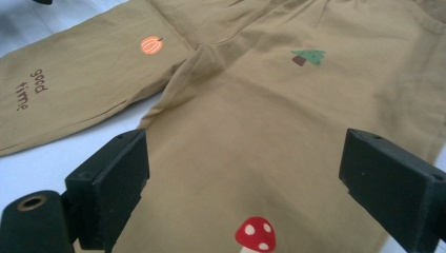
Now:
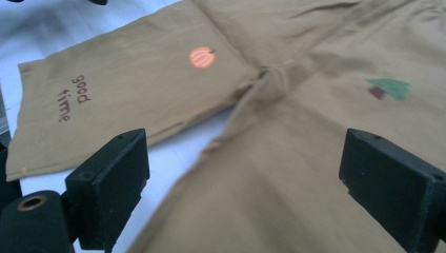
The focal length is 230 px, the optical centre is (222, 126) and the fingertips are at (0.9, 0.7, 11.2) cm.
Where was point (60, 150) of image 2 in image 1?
[18, 134]
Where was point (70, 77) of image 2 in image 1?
[28, 72]
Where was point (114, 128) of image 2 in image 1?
[69, 111]
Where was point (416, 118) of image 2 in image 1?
[329, 78]
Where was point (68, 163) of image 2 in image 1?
[25, 144]
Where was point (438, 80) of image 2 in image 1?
[348, 47]
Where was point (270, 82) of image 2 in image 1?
[202, 56]
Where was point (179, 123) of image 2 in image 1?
[126, 100]
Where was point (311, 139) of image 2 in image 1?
[243, 103]
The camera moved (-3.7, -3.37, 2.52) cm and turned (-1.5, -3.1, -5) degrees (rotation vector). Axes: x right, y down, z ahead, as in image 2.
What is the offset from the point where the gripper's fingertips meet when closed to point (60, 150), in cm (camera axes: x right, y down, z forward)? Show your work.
Match in image 1: (18, 134)
Lens distortion: small
With the camera's turn undone = (18, 134) rotated by (1.5, 3.1, 5) degrees = (39, 111)
Shift in y = 111 - 150 = -39 px
Pixels from centre = 111 - 126 = -15 px
Depth = (focal length × move down - pixels from centre × move ahead) / shift = (230 × (-3.37) - (-15) × 2.52) / (-39) = (-775.1 - (-37.8)) / (-39) = -737.3 / (-39) = 18.9 cm
Right of the camera ≈ -13.5 cm
Down from the camera ≈ 2.0 cm
Offset = (right, down, depth) - fingertips = (-13.5, 2.0, 18.9) - (0.9, 0.7, 11.2) = (-14.4, 1.3, 7.7) cm
Would closing now pinch that exact spot? no
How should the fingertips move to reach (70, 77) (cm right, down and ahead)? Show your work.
Match in image 1: (28, 72)
Lens distortion: small
With the camera's turn undone = (28, 72) rotated by (1.5, 3.1, 5) degrees = (52, 52)
Shift in y = 52 - 77 = -25 px
Pixels from centre = 52 - 126 = -74 px
Depth = (focal length × move down - pixels from centre × move ahead) / shift = (230 × (-3.37) - (-74) × 2.52) / (-25) = (-775.1 - (-186.48)) / (-25) = -588.62 / (-25) = 23.5 cm
Right of the camera ≈ -15.7 cm
Down from the camera ≈ -5.0 cm
Offset = (right, down, depth) - fingertips = (-15.7, -5.0, 23.5) - (0.9, 0.7, 11.2) = (-16.6, -5.7, 12.3) cm
Would closing now pinch that exact spot? no
